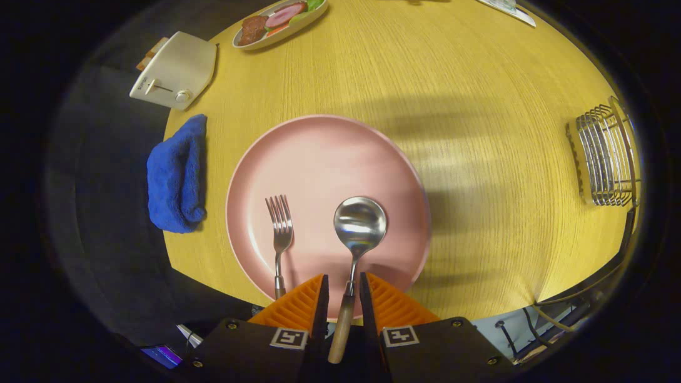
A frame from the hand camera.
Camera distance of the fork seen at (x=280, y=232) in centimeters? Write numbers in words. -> Nineteen centimetres
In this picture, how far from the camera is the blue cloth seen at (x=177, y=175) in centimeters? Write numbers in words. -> Twenty-one centimetres
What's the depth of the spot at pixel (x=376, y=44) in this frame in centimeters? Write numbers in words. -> Seventeen centimetres
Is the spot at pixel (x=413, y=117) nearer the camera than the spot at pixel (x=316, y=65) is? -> Yes
